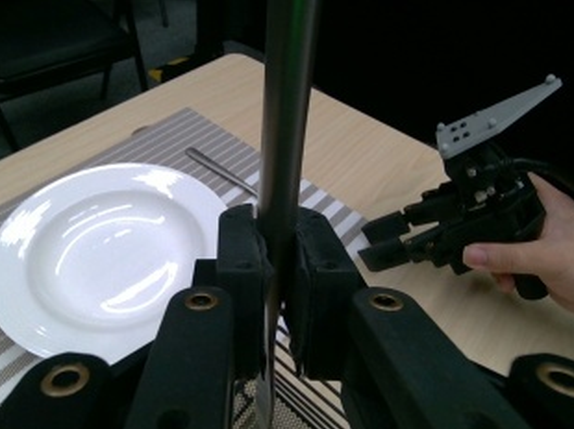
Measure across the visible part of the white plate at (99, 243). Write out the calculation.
Physical size ~ 20.5 cm
Edges: (28, 348), (163, 167)
Apparent size = sqrt((163 - 28)**2 + (348 - 167)**2) = 226 px
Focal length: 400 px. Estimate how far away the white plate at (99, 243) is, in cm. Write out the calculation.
Depth = focal length * physical size / apparent size = 400 * 20.5 / 226 = 36.3 cm
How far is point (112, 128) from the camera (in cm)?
50.9
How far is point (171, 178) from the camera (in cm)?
40.5
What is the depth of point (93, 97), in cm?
160.7
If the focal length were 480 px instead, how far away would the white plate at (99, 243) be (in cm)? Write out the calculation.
Depth = focal length * physical size / apparent size = 480 * 20.5 / 226 = 43.5 cm
